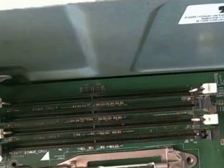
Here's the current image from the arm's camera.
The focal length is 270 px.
[request] How far does the camera sit from the spot at (2, 106)? Tell me briefly.
[reply] 18.3 centimetres, roughly.
[request] What's the camera depth reading for the spot at (29, 124)? Tell me briefly.
[reply] 19.0 centimetres from the camera.
[request] Which is further into the scene, the spot at (155, 20) or the spot at (38, 122)? Tell me briefly.
[reply] The spot at (38, 122), I'd say.
[request] The spot at (205, 7) vs the spot at (31, 117): is the first one nearer the camera? (Y/N)
[reply] Y
